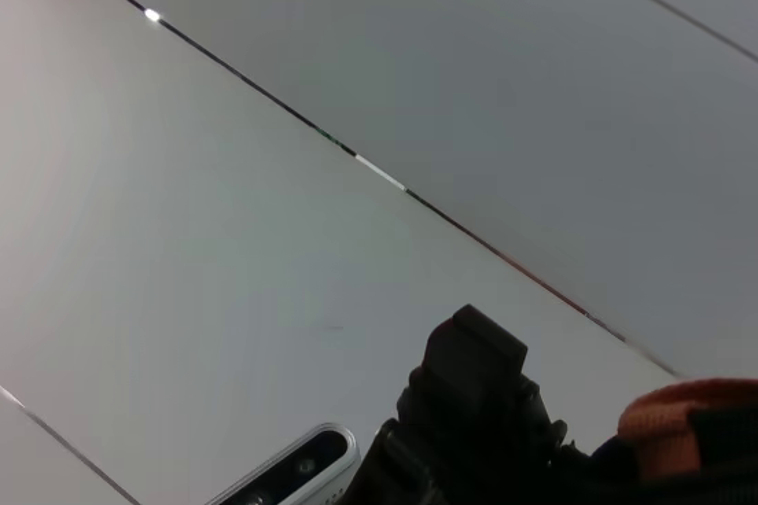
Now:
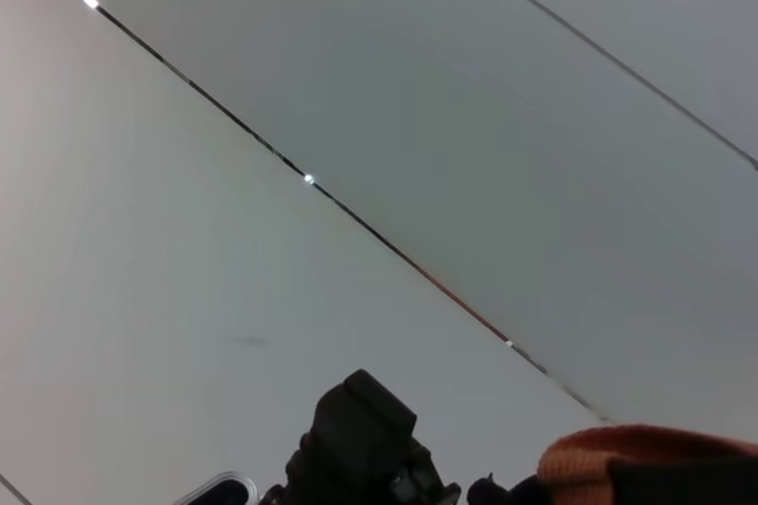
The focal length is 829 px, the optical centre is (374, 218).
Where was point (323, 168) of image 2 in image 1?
[385, 154]
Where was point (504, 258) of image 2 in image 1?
[574, 228]
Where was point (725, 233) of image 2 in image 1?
out of view
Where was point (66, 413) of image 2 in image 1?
[160, 408]
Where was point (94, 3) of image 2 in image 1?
[155, 16]
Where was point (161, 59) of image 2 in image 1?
[221, 63]
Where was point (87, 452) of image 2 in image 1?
[182, 444]
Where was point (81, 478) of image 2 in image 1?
[179, 469]
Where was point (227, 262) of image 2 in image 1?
[299, 254]
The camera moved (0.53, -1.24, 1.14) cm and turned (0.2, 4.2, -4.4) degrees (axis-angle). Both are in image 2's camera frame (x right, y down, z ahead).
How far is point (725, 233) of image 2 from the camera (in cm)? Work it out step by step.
Match in image 1: out of view, so can't triangulate
Estimated depth: about 54.3 cm
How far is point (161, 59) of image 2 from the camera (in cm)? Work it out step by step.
Match in image 1: (221, 63)
Lens distortion: small
With the camera's turn undone = (221, 63) rotated by (-0.2, -4.2, 4.4) degrees = (170, 50)
Shift in x = 170 - 161 = 9 px, too small to triangulate
Estimated depth: about 88.5 cm
